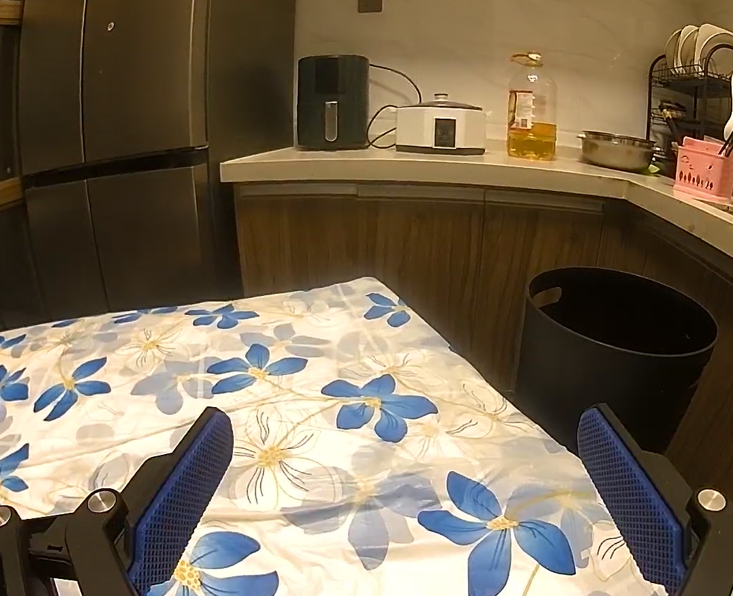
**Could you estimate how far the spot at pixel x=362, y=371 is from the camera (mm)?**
~426 mm

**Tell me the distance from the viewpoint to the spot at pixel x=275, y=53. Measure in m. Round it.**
~1.17 m

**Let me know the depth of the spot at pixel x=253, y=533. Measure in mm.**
~235 mm

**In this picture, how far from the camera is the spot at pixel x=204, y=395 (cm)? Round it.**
~36 cm

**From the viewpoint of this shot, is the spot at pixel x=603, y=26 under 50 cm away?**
No

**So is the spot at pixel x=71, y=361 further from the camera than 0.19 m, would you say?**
Yes

